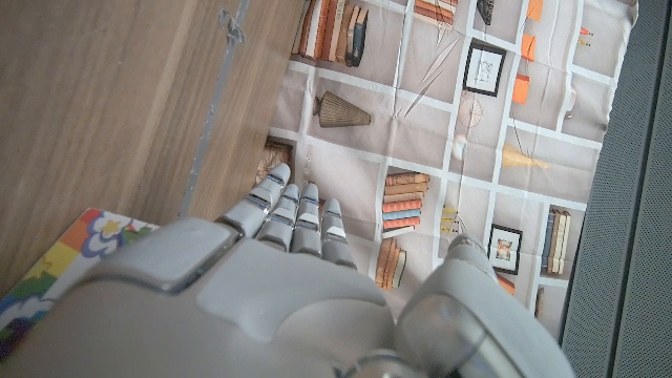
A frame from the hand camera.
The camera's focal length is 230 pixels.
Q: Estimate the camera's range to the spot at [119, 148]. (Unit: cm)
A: 15.1 centimeters.
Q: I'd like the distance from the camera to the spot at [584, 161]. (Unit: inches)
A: 24.9 inches.
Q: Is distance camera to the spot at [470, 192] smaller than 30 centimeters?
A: No.
